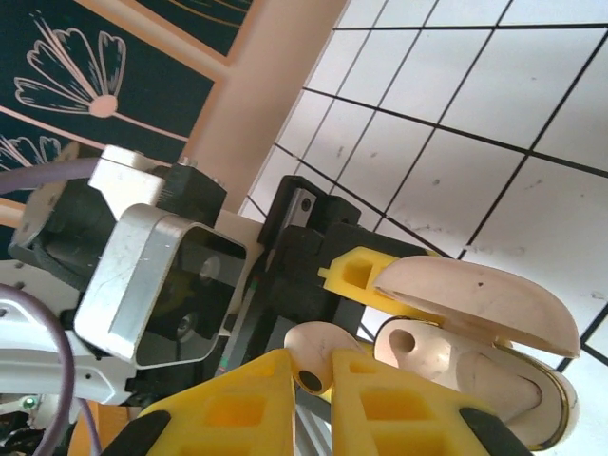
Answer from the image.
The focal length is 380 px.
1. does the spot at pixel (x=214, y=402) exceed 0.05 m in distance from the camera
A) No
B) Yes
B
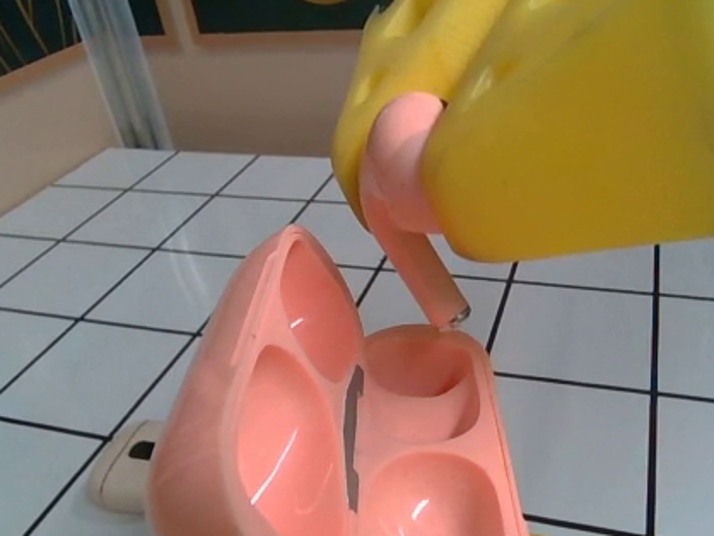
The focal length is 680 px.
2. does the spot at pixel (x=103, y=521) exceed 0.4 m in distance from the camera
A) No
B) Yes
A
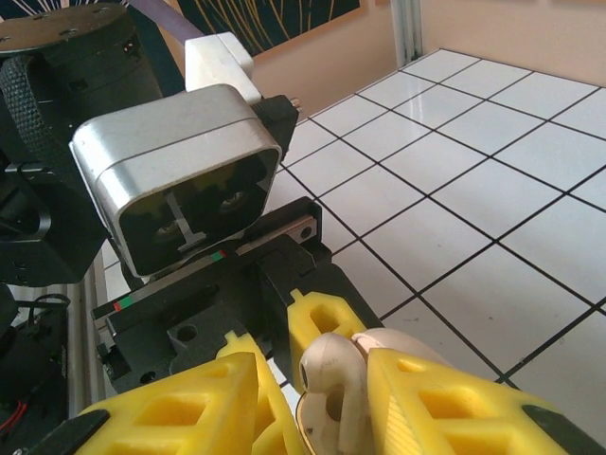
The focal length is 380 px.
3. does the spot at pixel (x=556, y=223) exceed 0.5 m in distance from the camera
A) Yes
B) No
B
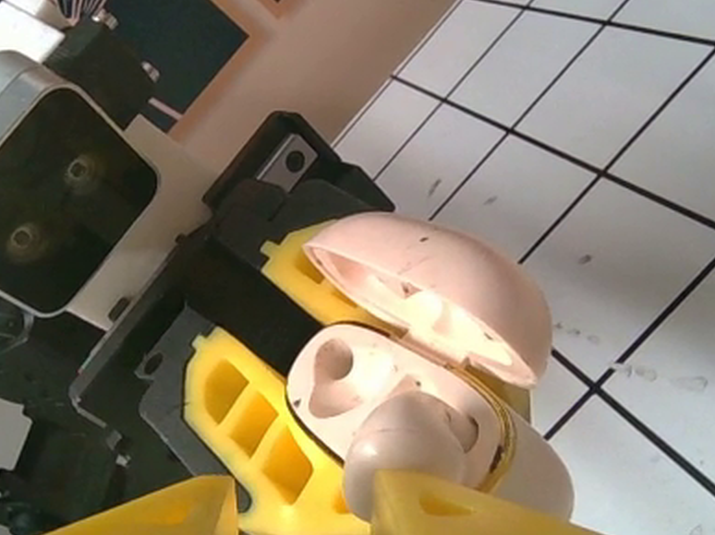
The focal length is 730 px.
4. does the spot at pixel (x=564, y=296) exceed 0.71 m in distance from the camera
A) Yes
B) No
B
